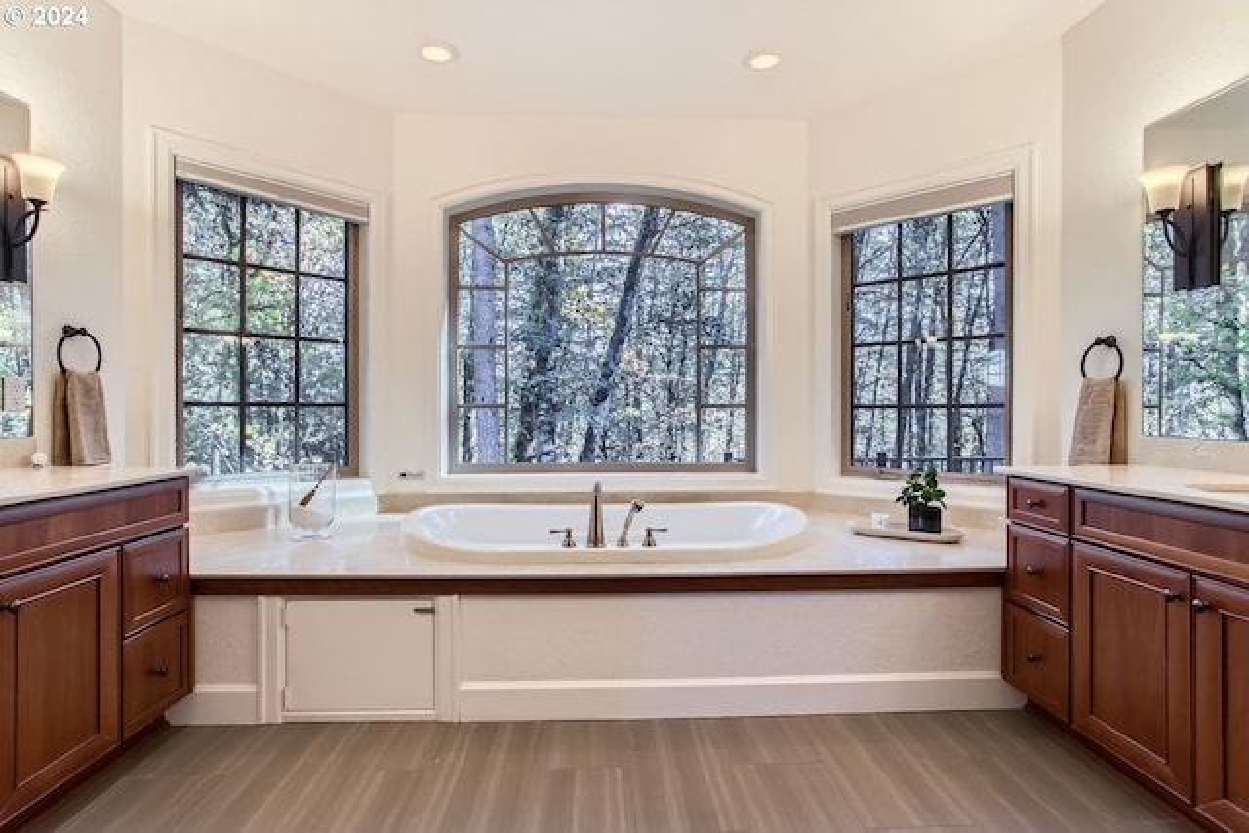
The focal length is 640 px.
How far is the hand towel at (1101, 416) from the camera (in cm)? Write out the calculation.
Edges: (1097, 378), (1097, 465)
Real span ≈ 32.0 cm
Span in pixels = 465 - 378 = 87 px
Distance = focal length * real span / span in pixels = 640 * 32.0 / 87 = 235.4 cm
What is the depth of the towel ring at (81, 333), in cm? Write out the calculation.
Edges: (55, 351), (103, 351)
Real span ≈ 16.6 cm
Span in pixels = 103 - 55 = 48 px
Distance = focal length * real span / span in pixels = 640 * 16.6 / 48 = 221.3 cm
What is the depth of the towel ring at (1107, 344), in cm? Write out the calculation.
Edges: (1080, 357), (1124, 357)
Real span ≈ 16.6 cm
Span in pixels = 1124 - 1080 = 44 px
Distance = focal length * real span / span in pixels = 640 * 16.6 / 44 = 241.5 cm
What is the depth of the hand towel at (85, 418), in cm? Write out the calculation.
Edges: (82, 371), (82, 466)
Real span ≈ 33.0 cm
Span in pixels = 466 - 371 = 95 px
Distance = focal length * real span / span in pixels = 640 * 33.0 / 95 = 222.3 cm
